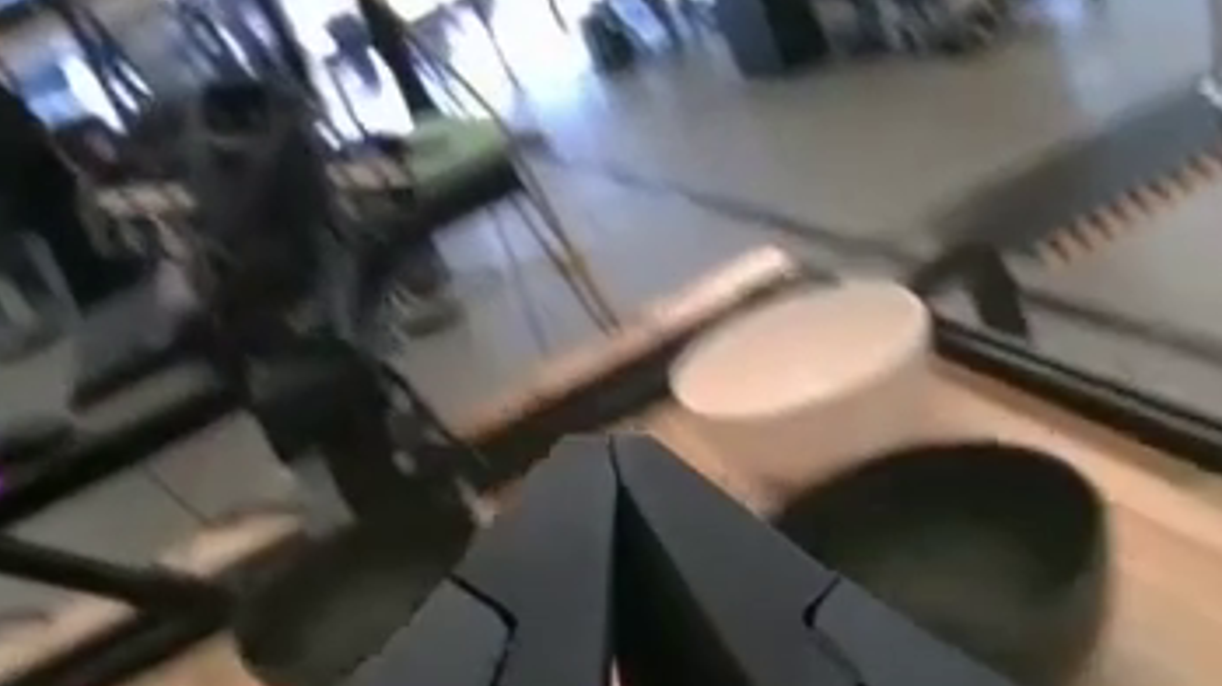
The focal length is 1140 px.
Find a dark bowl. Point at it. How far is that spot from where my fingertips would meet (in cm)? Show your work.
Where the fingertips would meet: pixel (625, 480), depth ≈ 10.9 cm
Dark bowl: pixel (348, 589), depth ≈ 65.6 cm
Forward = object depth - fingertip depth = 65.6 - 10.9 = 54.7 cm
Right of the fingertips ≈ -10.6 cm
Down from the fingertips ≈ 15.6 cm
Total distance = sqrt(forward^2 + right^2 + down^2) = sqrt(54.7^2 + (-10.6)^2 + 15.6^2) = 57.9 cm
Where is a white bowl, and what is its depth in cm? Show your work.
Position in the image: (852, 327)
Edge pixels: (705, 432), (929, 333)
Span in pixels = sqrt((929 - 705)^2 + (432 - 333)^2) = 245 px
Real span ≈ 13.4 cm
Distance from the camera = focal length * real span / span in pixels = 1140 * 13.4 / 245 = 62.4 cm
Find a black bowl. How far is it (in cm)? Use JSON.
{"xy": [961, 526], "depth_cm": 51.2}
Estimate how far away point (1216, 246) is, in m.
2.376
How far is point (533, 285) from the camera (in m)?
3.758
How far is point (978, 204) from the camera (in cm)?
294.8
